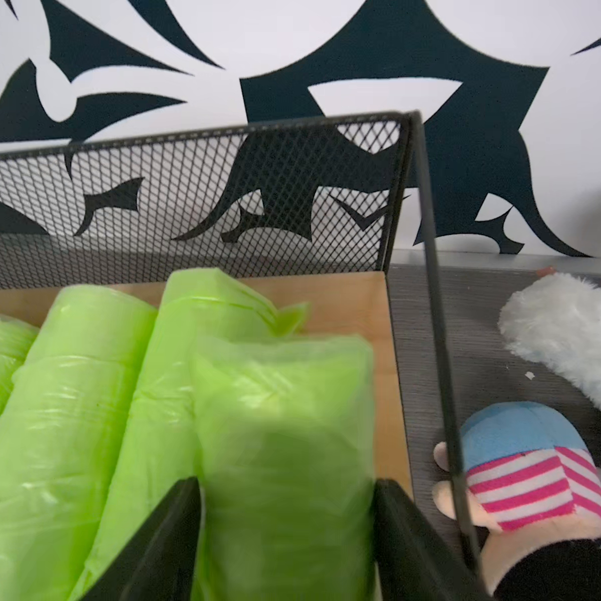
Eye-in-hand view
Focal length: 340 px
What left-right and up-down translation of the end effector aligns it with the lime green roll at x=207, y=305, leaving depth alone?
Left by 33 mm / up by 31 mm
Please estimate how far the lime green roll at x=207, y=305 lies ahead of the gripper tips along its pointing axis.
About 50 mm
